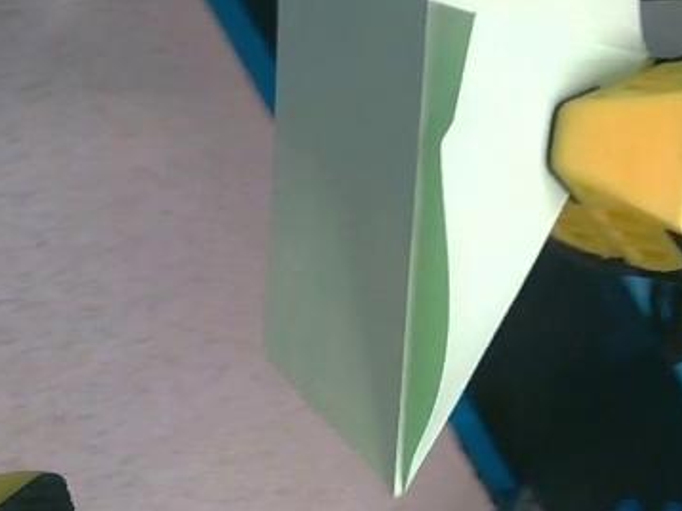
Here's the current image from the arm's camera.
Is the point at x=673, y=500 more in the foreground than the point at x=86, y=342? Answer yes or no.
=> no
Is the point at x=361, y=136 more in the foreground than the point at x=282, y=492? Answer yes or no.
=> yes
Is the point at x=368, y=397 more in the foreground than the point at x=408, y=75? Answer yes or no.
=> no
